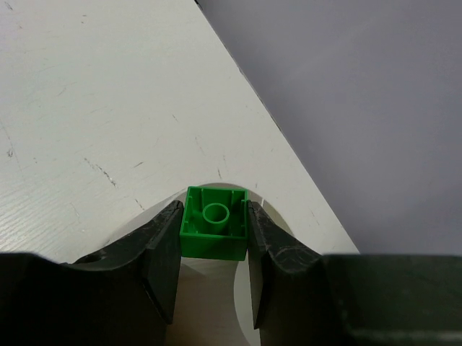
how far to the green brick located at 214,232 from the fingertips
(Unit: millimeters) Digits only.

15

